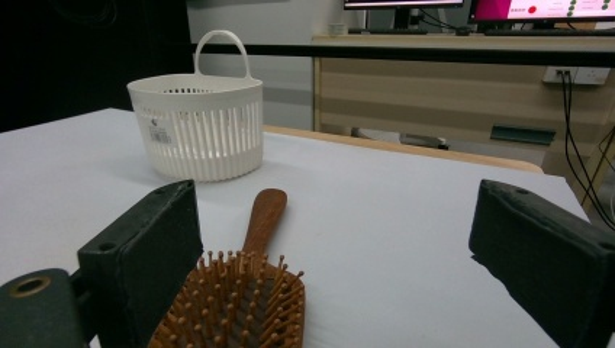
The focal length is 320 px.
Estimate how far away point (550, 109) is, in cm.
119.2
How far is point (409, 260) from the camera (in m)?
0.24
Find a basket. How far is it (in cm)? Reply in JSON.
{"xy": [197, 110], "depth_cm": 31.2}
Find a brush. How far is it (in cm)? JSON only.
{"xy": [254, 300], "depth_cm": 16.2}
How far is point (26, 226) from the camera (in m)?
0.28
